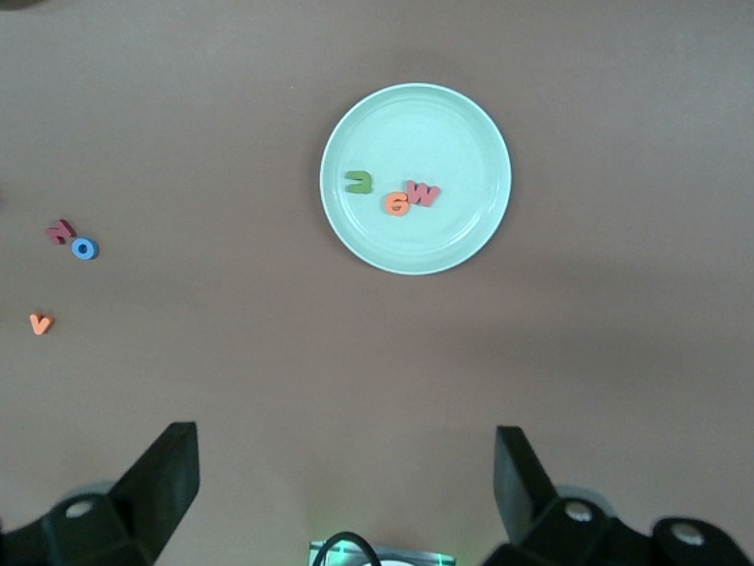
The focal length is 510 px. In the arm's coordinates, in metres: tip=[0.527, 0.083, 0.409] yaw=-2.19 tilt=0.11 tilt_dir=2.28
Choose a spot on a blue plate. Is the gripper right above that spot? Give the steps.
Blue plate: pixel (417, 132)
Spot straight below the gripper: (381, 223)
Gap right in the image ≈ 0.039 m
Gap up in the image ≈ 0.098 m
Image right, in the arm's axes = (cos(yaw), sin(yaw)) = (cos(-2.19), sin(-2.19)) = (-0.580, -0.814)
Image up, in the arm's axes = (-sin(yaw), cos(yaw)) = (0.814, -0.580)
Move = gap right · image right + gap up · image up = 0.039 · (-0.580, -0.814) + 0.098 · (0.814, -0.580) = (0.057, -0.089) m
New position = tip + move = (0.527, 0.083) + (0.057, -0.089) = (0.584, -0.006) m
Distance to move = √(0.057² + (-0.089)²) = 0.106 m
Lined up (within 0.02 m)? 0.106 ≥ 0.02, so no
